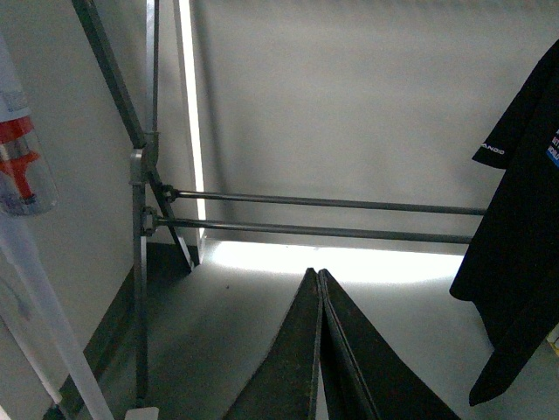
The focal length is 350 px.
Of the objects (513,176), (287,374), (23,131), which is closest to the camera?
(287,374)

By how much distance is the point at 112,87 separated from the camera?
0.753m

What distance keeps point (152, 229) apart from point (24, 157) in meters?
0.474

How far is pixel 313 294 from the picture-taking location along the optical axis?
0.279ft

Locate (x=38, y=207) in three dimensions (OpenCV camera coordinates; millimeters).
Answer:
(-391, -12, 562)

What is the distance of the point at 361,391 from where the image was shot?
61mm

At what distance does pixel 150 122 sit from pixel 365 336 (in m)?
0.995

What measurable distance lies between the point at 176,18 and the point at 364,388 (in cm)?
121.3

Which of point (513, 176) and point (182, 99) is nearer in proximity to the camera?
point (513, 176)

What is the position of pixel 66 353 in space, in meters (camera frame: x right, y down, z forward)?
(-0.446, 0.291, 0.725)

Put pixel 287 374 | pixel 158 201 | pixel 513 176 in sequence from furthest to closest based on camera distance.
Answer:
pixel 158 201, pixel 513 176, pixel 287 374

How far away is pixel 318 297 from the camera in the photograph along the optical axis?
84 millimetres

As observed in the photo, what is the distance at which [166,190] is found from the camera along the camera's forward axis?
1093mm

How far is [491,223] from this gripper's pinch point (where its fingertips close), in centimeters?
82.9

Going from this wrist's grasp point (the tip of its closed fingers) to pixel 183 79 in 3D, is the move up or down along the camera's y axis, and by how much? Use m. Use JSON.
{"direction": "up", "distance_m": 0.469}

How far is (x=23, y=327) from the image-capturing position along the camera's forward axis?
0.782 m

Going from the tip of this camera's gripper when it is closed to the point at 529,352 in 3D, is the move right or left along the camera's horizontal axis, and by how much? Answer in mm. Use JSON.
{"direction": "right", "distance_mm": 483}

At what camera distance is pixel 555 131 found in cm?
63.5

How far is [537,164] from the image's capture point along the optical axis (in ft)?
2.197

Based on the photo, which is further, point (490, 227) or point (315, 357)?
point (490, 227)

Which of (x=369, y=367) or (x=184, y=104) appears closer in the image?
(x=369, y=367)

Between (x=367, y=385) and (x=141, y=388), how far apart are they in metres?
1.220

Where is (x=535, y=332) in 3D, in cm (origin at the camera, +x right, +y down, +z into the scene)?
(48.4, 22.1, 65.1)

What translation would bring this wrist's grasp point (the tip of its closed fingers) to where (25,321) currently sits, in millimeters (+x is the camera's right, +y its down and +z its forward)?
(-585, 223, 680)

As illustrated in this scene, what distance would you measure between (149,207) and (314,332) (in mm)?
957

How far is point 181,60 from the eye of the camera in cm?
112.1

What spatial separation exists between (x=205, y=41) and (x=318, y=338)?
1.252 m
